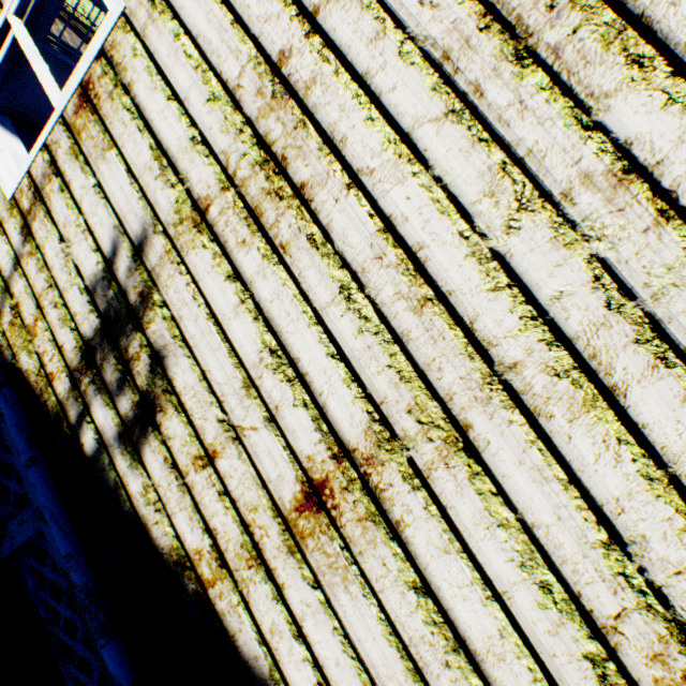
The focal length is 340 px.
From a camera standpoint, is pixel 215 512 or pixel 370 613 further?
pixel 215 512

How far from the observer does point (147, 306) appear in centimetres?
204

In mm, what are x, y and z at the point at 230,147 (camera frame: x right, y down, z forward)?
(-572, -1000, 1753)

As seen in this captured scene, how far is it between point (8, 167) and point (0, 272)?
793 mm

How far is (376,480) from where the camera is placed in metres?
1.54

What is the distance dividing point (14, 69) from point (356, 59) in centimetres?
305

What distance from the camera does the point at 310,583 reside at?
1697 mm

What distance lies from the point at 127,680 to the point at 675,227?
3.70m

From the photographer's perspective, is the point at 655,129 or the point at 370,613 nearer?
the point at 655,129

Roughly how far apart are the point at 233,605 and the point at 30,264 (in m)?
2.67

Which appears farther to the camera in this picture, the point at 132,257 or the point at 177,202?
the point at 132,257

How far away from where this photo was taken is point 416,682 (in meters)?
1.51

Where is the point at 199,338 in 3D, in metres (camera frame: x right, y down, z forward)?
(-0.79, -0.03, 1.89)

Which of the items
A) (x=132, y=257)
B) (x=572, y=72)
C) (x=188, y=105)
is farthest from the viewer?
(x=132, y=257)

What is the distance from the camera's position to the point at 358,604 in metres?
1.60

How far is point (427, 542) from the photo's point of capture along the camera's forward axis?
1464 mm

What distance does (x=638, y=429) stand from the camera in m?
1.17

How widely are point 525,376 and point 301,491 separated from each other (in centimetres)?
115

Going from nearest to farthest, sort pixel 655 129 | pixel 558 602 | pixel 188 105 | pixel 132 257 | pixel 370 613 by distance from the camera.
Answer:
pixel 655 129
pixel 558 602
pixel 370 613
pixel 188 105
pixel 132 257

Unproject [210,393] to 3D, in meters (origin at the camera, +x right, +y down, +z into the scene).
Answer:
(-0.73, 0.28, 1.88)

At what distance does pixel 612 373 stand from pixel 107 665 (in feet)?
10.7

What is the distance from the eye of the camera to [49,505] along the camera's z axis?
2406 mm

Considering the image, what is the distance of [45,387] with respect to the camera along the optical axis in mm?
2475
